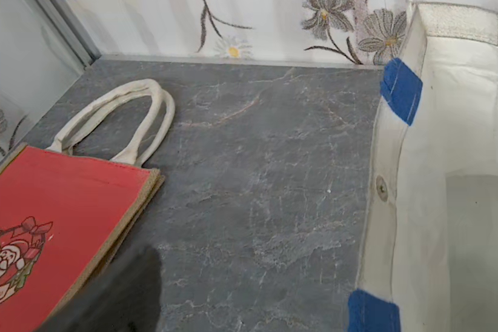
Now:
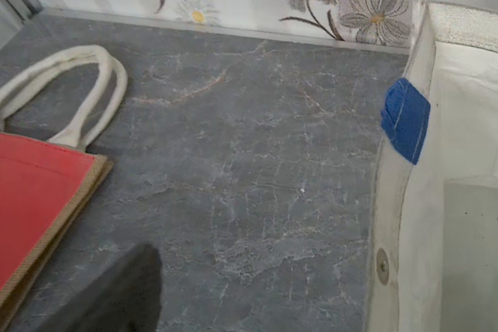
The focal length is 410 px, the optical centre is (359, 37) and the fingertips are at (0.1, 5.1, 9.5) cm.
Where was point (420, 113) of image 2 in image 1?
[413, 85]
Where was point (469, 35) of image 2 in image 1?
[453, 28]
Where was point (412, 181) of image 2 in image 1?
[409, 139]
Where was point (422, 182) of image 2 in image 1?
[420, 143]
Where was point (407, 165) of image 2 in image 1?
[403, 125]
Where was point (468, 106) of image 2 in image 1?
[462, 93]
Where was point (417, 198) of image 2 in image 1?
[415, 155]
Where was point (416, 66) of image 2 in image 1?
[408, 51]
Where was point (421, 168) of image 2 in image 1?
[417, 129]
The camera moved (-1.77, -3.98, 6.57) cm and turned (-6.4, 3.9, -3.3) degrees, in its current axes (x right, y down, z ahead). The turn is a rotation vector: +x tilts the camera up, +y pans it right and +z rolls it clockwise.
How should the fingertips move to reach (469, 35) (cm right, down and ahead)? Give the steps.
Same point in image 1: (453, 28)
Lens distortion: small
Corrected for the turn = (453, 28) rotated by (6.4, -3.9, 3.3) degrees = (426, -13)
Parallax in y = -13 - 35 = -48 px
Pixels from centre = -13 - 37 = -50 px
Depth = (focal length * move down - pixels from centre * move ahead) / parallax = (410 * (-3.98) - (-50) * 6.57) / (-48) = (-1631.8 - (-328.5)) / (-48) = -1303.3 / (-48) = 27.2 cm
Right of the camera = (x - centre x) * depth / focal length = (469 - 359) * 27.2 / 410 = 7.3 cm
Down from the camera = (y - centre y) * depth / focal length = (35 - 37) * 27.2 / 410 = -0.1 cm
Offset = (right, down, depth) - fingertips = (7.3, -0.1, 27.2) - (0.1, 5.1, 9.5) = (7.2, -5.2, 17.7) cm
Between the fingers? no
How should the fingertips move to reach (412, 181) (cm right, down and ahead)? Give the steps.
Same point in image 1: (409, 139)
Lens distortion: small
Corrected for the turn = (409, 139) rotated by (6.4, -3.9, 3.3) degrees = (376, 93)
Parallax in y = 93 - 181 = -88 px
Pixels from centre = 93 - 37 = 56 px
Depth = (focal length * move down - pixels from centre * move ahead) / parallax = (410 * (-3.98) - 56 * 6.57) / (-88) = (-1631.8 - 367.92) / (-88) = -1999.72 / (-88) = 22.7 cm
Right of the camera ~ 3.0 cm
Down from the camera ~ 7.5 cm
Offset = (right, down, depth) - fingertips = (3.0, 7.5, 22.7) - (0.1, 5.1, 9.5) = (2.9, 2.4, 13.2) cm
Between the fingers? no
